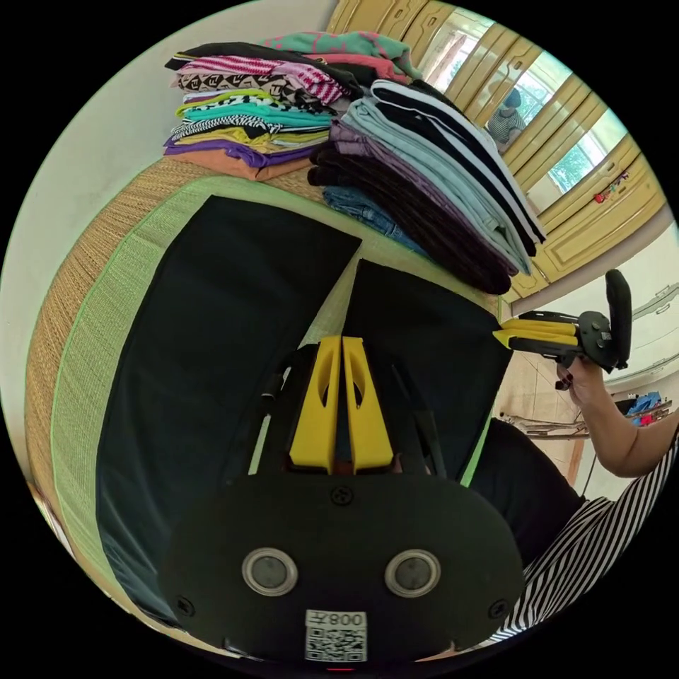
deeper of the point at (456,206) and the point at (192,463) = point at (456,206)
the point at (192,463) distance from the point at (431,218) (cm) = 51.4
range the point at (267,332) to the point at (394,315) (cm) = 18.7
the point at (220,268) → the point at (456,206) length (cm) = 39.3
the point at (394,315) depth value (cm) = 29.8
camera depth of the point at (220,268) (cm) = 25.4
